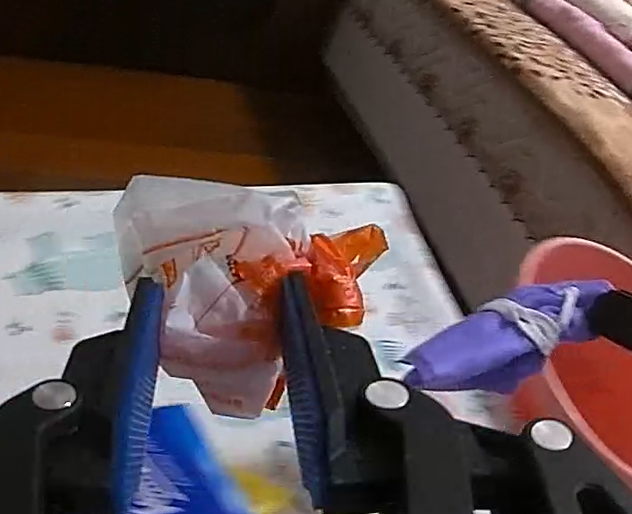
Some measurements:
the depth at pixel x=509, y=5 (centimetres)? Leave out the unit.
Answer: 106.6
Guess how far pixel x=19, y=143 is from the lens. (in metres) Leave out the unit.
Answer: 0.976
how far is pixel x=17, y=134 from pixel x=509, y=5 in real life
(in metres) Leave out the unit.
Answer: 1.094
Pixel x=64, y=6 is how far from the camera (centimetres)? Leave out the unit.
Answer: 106.3
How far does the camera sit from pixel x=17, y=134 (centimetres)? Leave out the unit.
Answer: 98.8
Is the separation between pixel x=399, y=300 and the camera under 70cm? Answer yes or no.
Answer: Yes
